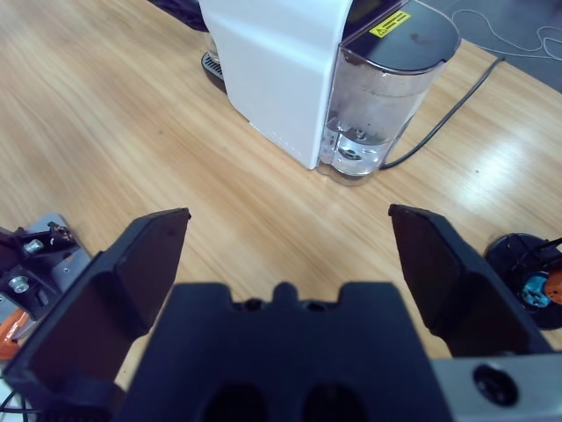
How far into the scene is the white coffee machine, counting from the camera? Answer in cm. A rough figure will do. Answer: 24
